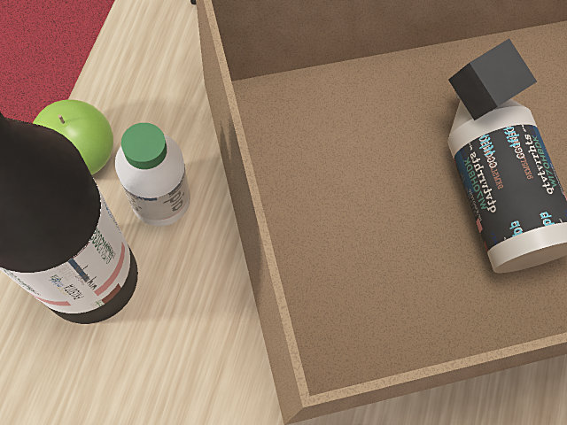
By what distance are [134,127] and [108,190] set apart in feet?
0.366

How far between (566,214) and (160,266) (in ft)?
1.031

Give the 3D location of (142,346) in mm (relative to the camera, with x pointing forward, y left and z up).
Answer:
(519, 109, -103)

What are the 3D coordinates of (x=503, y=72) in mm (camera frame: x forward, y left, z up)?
(493, -161, 102)

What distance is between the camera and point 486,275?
0.552m

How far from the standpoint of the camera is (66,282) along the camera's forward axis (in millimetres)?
415

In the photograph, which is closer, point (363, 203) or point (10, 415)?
point (10, 415)

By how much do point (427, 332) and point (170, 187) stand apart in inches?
9.03

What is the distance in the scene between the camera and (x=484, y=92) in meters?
0.494

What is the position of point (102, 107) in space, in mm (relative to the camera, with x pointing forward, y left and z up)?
(589, 158, 91)

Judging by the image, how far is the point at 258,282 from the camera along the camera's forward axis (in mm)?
465

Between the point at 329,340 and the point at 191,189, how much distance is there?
0.168 m

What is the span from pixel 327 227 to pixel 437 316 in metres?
0.113

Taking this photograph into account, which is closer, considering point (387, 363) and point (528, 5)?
point (387, 363)

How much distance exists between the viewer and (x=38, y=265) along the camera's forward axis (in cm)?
37.3

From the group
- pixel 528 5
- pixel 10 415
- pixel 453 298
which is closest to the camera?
pixel 10 415

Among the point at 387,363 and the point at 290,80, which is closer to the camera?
the point at 387,363

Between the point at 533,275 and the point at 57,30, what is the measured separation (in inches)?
46.43

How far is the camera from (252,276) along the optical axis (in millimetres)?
505

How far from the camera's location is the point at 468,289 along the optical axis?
54.7 cm

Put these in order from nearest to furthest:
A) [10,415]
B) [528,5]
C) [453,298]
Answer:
[10,415] < [453,298] < [528,5]

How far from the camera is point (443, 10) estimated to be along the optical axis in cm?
57.7

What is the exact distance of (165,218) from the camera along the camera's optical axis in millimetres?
539
